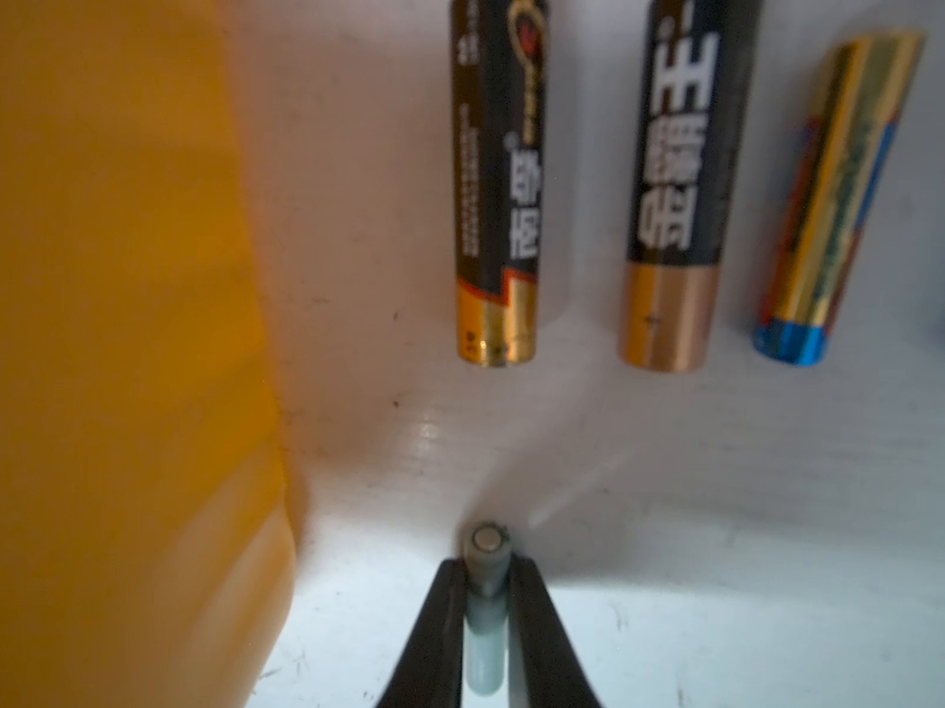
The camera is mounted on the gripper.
Which gripper-frame move puts the fingers right at the battery at [499, 31]?
=> 0.2 cm to the right, 9.9 cm up and 0.1 cm back
